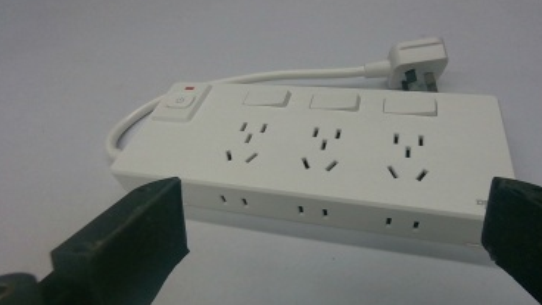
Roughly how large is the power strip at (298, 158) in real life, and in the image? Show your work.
Actual span ≈ 20.9 cm
Edge pixels: (125, 148), (512, 172)
Span in pixels = √((512 − 125)² + (172 − 148)²) = 388 px
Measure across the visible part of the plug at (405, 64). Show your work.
Actual span ≈ 5.1 cm
Edge pixels: (367, 64), (447, 64)
Span in pixels = 447 − 367 = 80 px
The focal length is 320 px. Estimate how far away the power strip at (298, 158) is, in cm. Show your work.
Depth = focal length × actual span ÷ span in pixels = 320 × 20.9 ÷ 388 = 17.2 cm
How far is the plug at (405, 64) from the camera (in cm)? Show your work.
Depth = focal length × actual span ÷ span in pixels = 320 × 5.1 ÷ 80 = 20.4 cm
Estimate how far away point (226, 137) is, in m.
0.186
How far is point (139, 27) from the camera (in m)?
0.359
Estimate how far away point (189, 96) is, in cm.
21.3
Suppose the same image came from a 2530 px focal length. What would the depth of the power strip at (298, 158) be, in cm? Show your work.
Depth = focal length × actual span ÷ span in pixels = 2530 × 20.9 ÷ 388 = 136.3 cm
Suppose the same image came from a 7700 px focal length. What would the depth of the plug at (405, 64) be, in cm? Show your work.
Depth = focal length × actual span ÷ span in pixels = 7700 × 5.1 ÷ 80 = 490.9 cm
